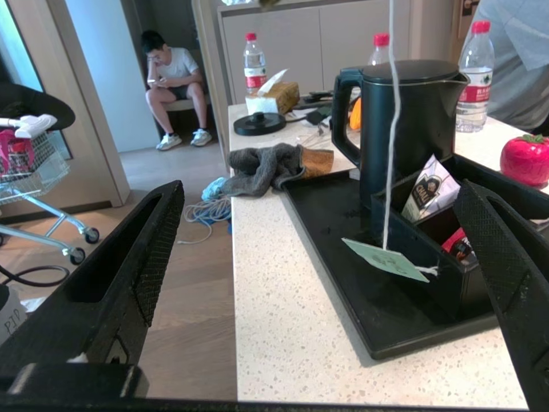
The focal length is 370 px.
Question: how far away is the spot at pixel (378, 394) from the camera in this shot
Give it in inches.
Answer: approximately 11.4 in

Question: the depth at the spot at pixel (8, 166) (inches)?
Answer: approximately 67.6 in

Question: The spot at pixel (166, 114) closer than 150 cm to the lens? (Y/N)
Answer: N

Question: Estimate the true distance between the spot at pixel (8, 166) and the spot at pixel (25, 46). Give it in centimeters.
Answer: approximately 81.6 cm

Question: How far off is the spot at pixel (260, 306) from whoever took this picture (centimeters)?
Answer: approximately 40.4 cm

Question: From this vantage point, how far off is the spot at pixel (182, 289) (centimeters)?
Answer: approximately 177.6 cm

